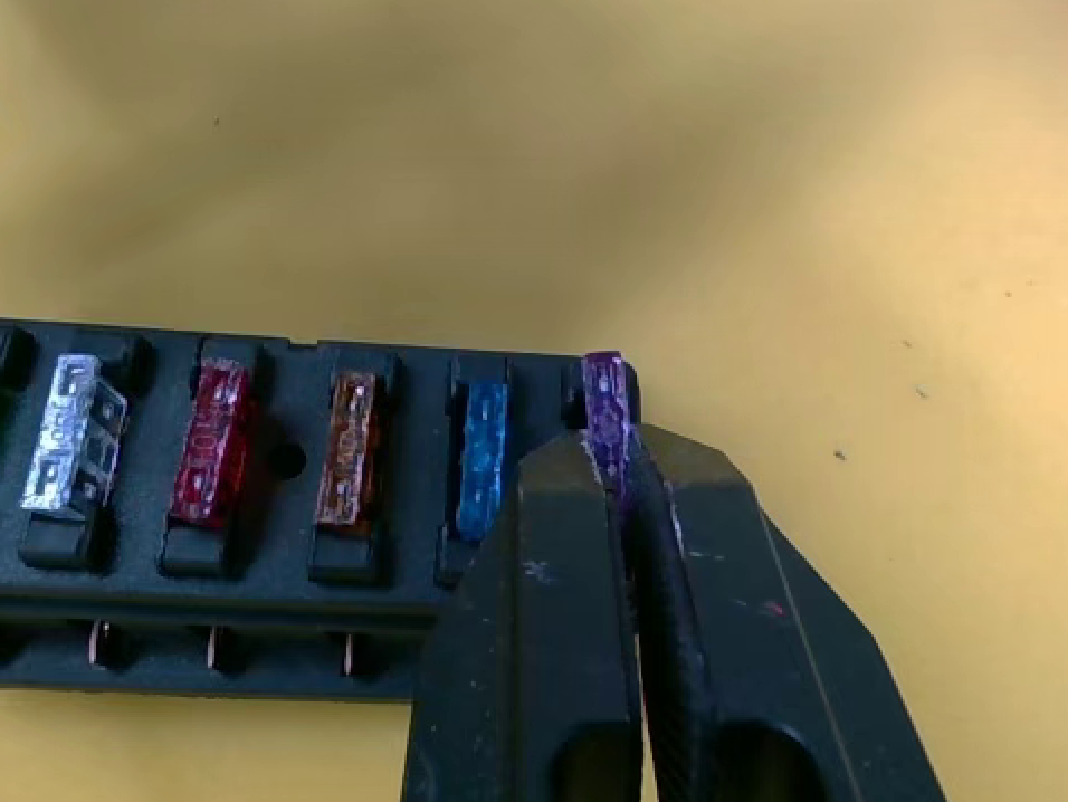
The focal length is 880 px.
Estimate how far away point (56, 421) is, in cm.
10.9
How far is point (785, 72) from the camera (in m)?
0.18
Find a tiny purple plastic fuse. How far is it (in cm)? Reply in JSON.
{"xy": [604, 371], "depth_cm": 10.8}
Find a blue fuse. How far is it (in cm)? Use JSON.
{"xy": [483, 430], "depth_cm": 11.8}
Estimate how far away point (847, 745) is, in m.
0.06
